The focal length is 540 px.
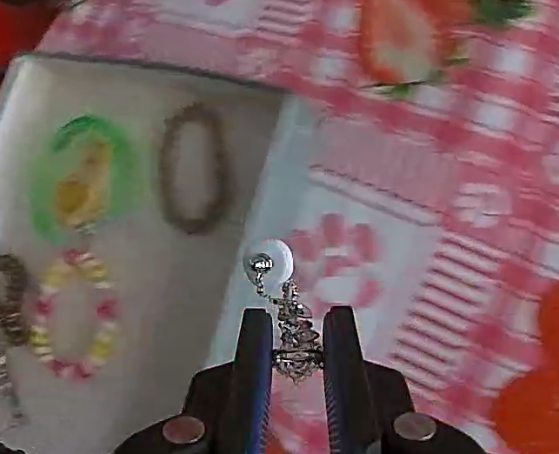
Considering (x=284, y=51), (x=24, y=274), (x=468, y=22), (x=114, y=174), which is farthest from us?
(x=24, y=274)

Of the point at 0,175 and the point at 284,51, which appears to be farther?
the point at 0,175

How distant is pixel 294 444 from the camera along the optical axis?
8.83 inches

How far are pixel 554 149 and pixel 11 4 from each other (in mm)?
627

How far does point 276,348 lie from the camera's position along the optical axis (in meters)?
0.132

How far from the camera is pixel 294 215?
238 mm

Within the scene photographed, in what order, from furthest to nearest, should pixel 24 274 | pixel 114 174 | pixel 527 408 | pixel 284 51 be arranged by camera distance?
pixel 24 274 → pixel 114 174 → pixel 284 51 → pixel 527 408

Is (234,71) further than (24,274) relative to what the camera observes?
No

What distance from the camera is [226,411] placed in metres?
0.088

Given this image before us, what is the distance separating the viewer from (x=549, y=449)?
178 millimetres

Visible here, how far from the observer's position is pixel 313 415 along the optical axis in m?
0.223

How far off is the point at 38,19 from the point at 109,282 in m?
0.455

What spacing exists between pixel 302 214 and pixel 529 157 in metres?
0.102

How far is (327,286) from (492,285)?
70 millimetres

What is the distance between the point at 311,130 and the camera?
0.232 m

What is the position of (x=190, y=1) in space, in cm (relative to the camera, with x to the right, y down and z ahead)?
(-5.2, -13.0, 28.8)

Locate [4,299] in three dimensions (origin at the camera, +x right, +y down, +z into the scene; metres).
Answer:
(-0.174, 0.048, 0.306)

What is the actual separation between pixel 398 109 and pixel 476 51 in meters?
0.043

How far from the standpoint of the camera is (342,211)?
0.230 meters

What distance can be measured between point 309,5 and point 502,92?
107 millimetres

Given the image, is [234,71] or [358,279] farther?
[234,71]

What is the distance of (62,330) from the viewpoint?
0.285 metres

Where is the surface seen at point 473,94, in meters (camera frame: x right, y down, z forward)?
(0.082, -0.055, 0.210)
